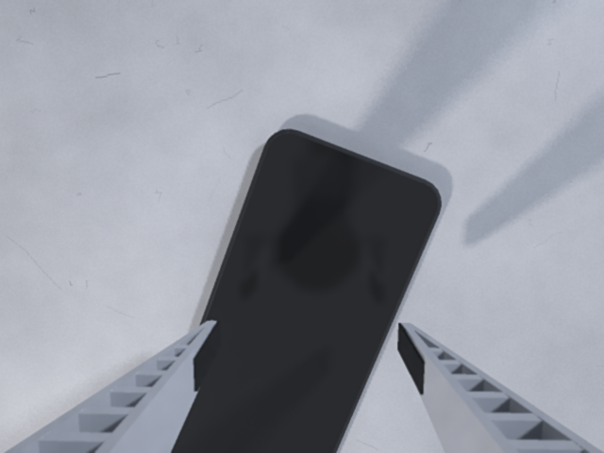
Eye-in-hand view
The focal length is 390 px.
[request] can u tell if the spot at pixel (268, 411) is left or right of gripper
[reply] left
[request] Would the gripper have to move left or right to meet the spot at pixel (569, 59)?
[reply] right
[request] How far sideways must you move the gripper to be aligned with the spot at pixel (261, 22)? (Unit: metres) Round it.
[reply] 0.02 meters left
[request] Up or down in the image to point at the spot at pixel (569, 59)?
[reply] up
